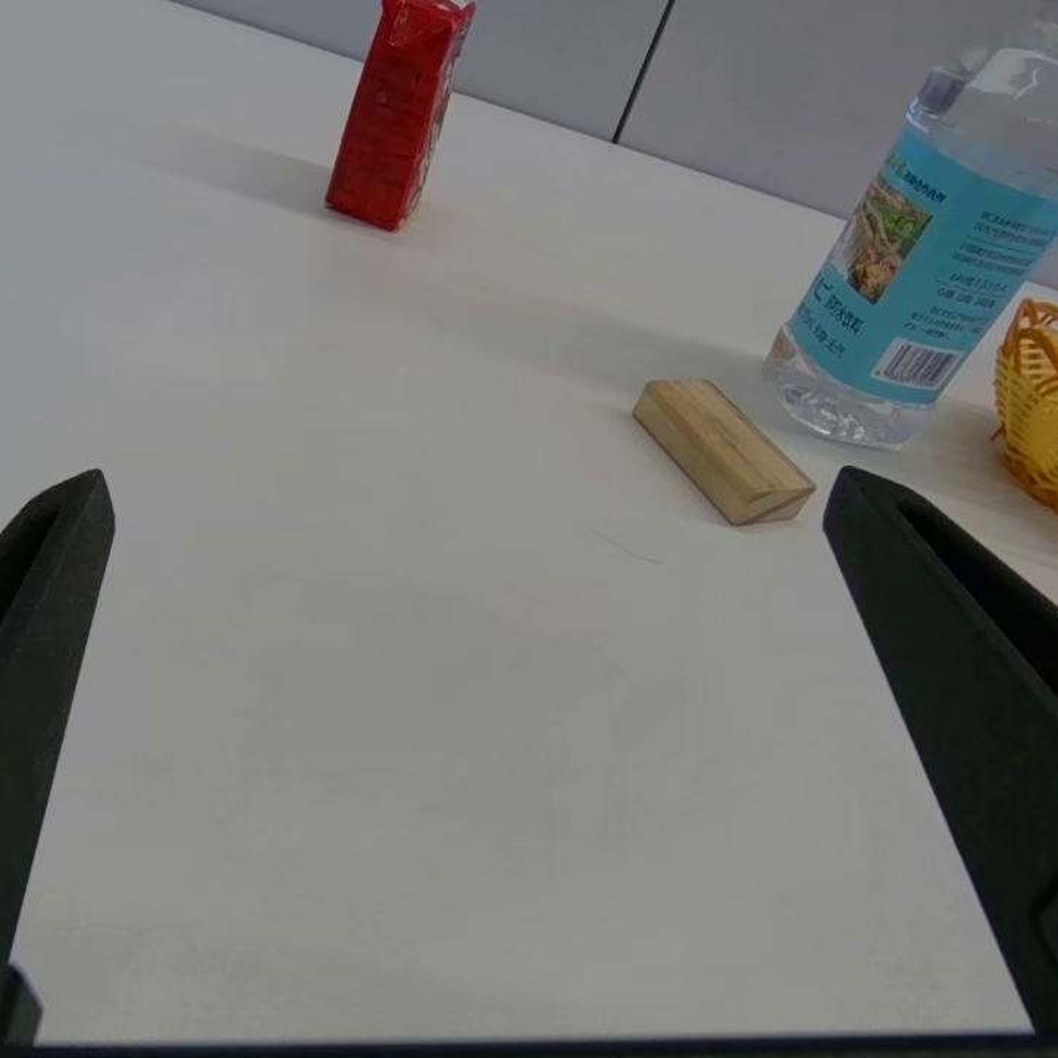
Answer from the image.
How long is it, the wooden block at (700, 428)? I need it in m.
Answer: 0.066
How much distance lies between the wooden block at (700, 428) and the bottle at (1007, 152), point to point? I need it in m.
Answer: 0.129
